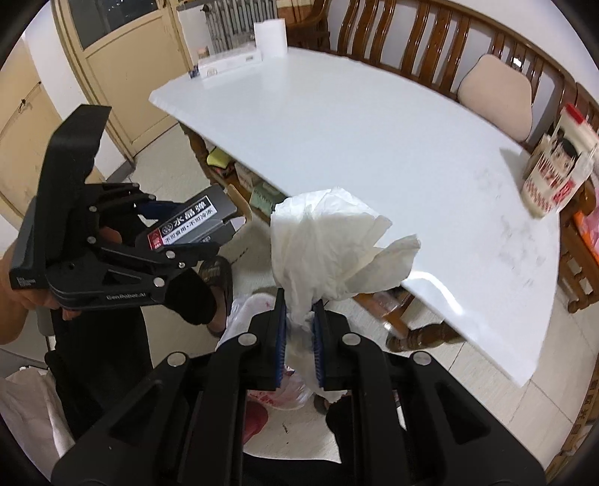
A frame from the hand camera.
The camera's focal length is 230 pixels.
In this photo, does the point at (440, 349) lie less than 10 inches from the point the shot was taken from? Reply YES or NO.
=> NO
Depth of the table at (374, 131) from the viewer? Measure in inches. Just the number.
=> 12.4
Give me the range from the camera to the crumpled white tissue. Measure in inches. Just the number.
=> 4.2
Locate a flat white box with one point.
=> (228, 61)
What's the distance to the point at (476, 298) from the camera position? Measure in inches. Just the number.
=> 7.3
